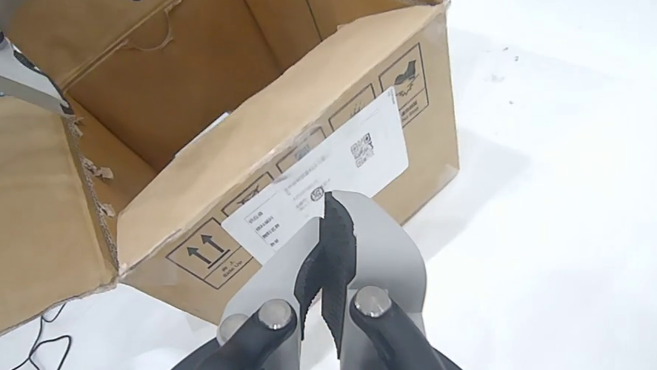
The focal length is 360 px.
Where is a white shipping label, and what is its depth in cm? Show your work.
Location: (367, 153)
Edge pixels: (246, 249), (401, 126)
Span in the image = sqrt((401 - 246)^2 + (249 - 126)^2) = 198 px
True span: about 12.6 cm
Depth = focal length * true span / span in the image = 360 * 12.6 / 198 = 22.9 cm
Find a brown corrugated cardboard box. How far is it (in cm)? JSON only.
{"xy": [1, 216], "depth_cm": 20.7}
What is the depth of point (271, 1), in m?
0.36
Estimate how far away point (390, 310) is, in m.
0.09
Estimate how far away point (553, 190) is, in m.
0.28
